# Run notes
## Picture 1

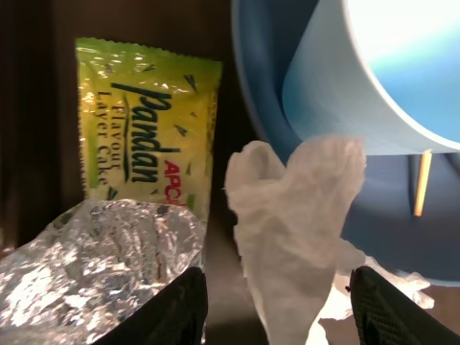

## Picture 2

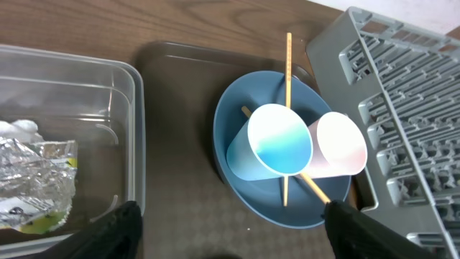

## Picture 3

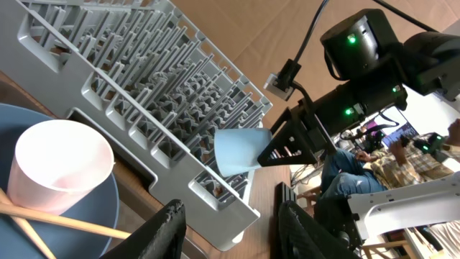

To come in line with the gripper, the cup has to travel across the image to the right.
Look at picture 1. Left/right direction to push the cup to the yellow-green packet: left.
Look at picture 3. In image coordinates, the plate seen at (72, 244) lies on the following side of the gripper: left.
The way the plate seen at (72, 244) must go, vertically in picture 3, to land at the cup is up.
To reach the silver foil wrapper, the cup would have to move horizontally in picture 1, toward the left.
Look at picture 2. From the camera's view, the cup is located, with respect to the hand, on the right.
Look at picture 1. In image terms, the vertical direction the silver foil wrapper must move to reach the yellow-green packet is up.
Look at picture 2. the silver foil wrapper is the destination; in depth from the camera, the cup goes closer
